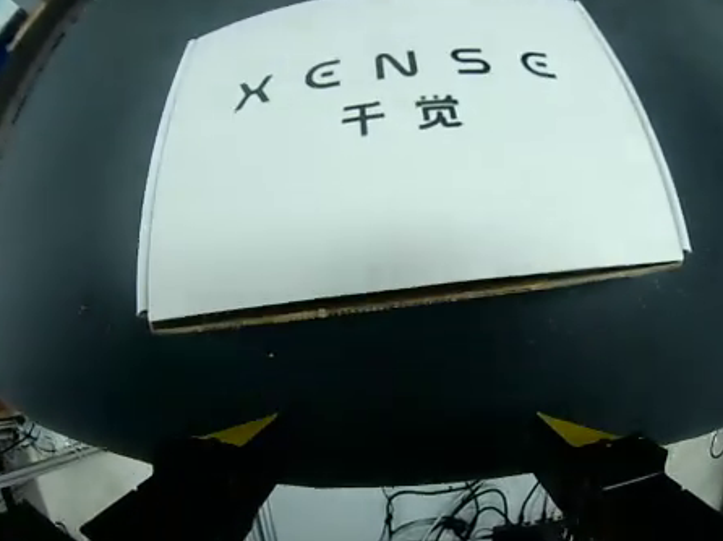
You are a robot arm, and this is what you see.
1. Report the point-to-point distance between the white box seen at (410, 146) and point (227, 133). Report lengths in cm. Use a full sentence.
Measured in 3D, the distance from the white box seen at (410, 146) to point (227, 133) is 6.6 centimeters.
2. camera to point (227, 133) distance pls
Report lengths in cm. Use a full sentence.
The depth at point (227, 133) is 11.1 centimeters.
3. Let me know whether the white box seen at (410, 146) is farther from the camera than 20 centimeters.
no
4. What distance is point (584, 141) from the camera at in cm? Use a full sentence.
Point (584, 141) has a depth from the camera of 9.5 centimeters.
